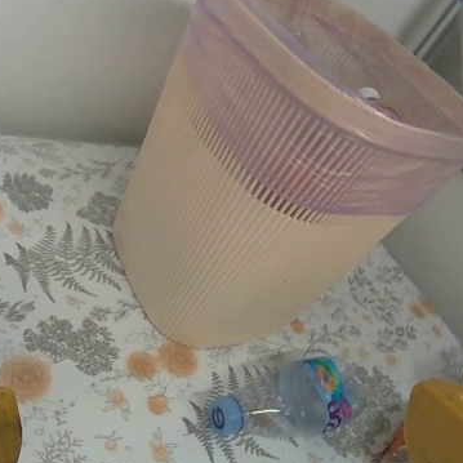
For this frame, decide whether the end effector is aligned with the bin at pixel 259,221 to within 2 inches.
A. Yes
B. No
B.
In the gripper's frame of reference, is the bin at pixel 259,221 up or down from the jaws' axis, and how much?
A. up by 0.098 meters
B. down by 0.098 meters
B.
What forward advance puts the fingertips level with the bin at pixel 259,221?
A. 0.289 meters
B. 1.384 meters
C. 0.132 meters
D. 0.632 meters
A.
